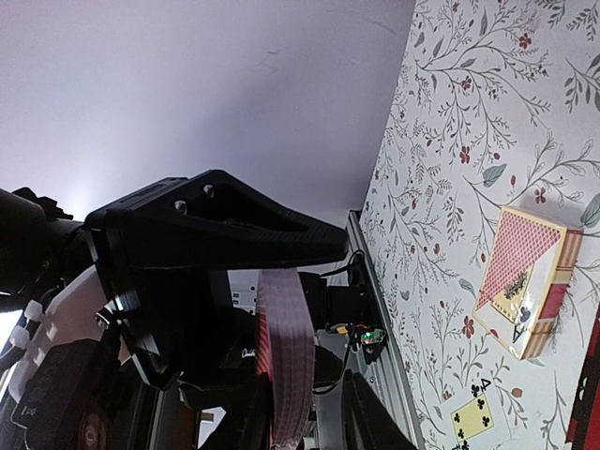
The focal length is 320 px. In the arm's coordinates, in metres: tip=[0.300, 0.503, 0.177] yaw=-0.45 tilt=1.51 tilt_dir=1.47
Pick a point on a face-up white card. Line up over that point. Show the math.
Face-up white card: at (473, 416)
Going straight down, the gripper lands at: (306, 387)
Gap right in the picture: about -0.138 m, ignoring height (the point only appears right of the landing spot because of the viewpoint)
Gap up in the picture: about 0.001 m
Picture right, in the arm's axes = (cos(yaw), sin(yaw)) = (cos(-0.45), sin(-0.45)) = (0.900, -0.435)
Picture up, in the arm's axes = (-sin(yaw), cos(yaw)) = (0.435, 0.900)
Move = gap right * picture right + gap up * picture up = -0.138 * (0.900, -0.435) + 0.001 * (0.435, 0.900) = (-0.124, 0.061) m
Goal = tip + move = (0.300, 0.503) + (-0.124, 0.061) = (0.176, 0.564) m
Length of the move = sqrt((-0.124)^2 + 0.061^2) = 0.138 m
Lined up to begin with (within 0.02 m)? 0.138 >= 0.02, so no
